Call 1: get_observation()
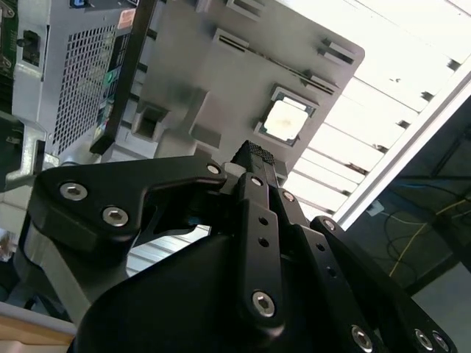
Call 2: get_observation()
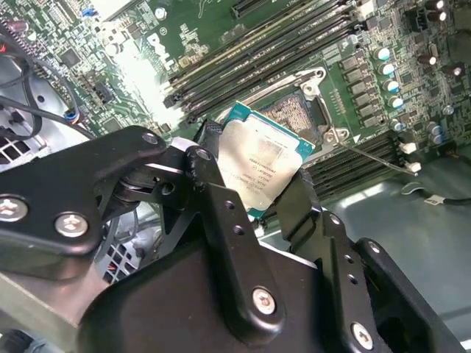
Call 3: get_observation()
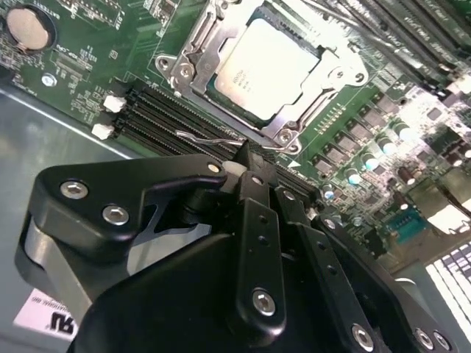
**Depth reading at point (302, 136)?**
18.7 centimeters

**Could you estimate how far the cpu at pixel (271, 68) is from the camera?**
15.5 centimeters

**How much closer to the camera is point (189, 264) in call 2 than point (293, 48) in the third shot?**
7.7 centimeters

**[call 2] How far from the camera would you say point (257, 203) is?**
15.9 centimeters

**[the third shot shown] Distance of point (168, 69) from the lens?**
16.4 centimeters

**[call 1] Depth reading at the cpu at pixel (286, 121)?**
34.6 centimeters

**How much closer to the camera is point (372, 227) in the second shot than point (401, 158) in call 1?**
14.7 centimeters

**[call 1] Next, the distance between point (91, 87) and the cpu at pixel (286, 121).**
21.1 centimeters

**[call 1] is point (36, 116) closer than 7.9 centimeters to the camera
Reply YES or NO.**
NO

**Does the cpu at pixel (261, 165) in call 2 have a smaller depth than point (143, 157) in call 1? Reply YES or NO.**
YES

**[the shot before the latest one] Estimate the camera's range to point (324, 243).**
10.5 centimeters

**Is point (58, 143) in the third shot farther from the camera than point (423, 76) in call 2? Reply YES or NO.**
NO

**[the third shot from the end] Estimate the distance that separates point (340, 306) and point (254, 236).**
2.9 centimeters

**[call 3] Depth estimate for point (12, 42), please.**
15.9 centimeters

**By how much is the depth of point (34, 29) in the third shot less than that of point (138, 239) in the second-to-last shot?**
18.4 centimeters

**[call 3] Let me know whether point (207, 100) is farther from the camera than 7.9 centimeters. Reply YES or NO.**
YES

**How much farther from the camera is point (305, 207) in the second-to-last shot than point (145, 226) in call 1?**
3.5 centimeters

